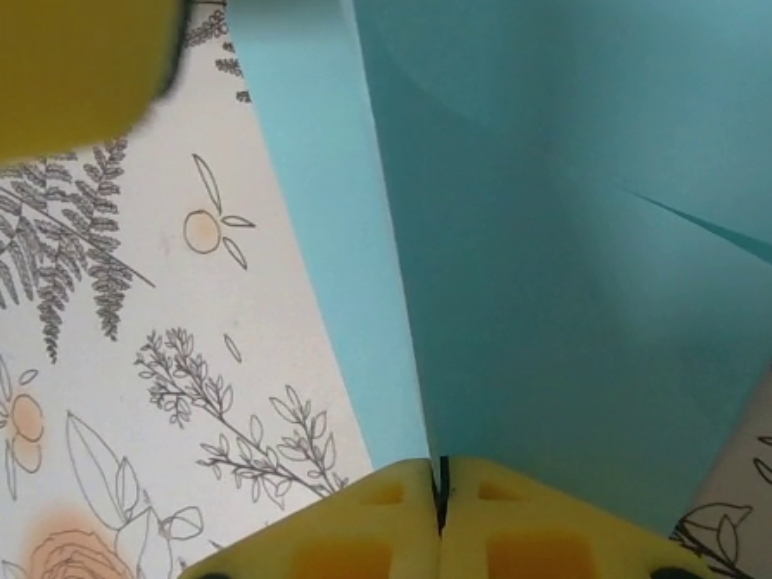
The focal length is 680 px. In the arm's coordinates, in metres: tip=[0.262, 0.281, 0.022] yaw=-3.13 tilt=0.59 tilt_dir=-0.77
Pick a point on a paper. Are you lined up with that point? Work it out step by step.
Paper: at (617, 82)
Going straight down, the gripper lands at: (468, 468)
Offset right in the image ≈ 0.023 m
Offset up in the image ≈ 0.055 m
Image right, in the arm's axes = (cos(yaw), sin(yaw)) = (cos(-3.13), sin(-3.13)) = (-1.000, -0.012)
Image up, in the arm's axes = (-sin(yaw), cos(yaw)) = (0.012, -1.000)
Move = offset right * image right + offset up * image up = 0.023 * (-1.000, -0.012) + 0.055 * (0.012, -1.000) = (-0.022, -0.055) m
Target = tip + move = (0.262, 0.281) + (-0.022, -0.055) = (0.240, 0.226) m
Length of the move = sqrt((-0.022)^2 + (-0.055)^2) = 0.059 m
Lined up (within 0.02 m)? 0.059 >= 0.02, so no
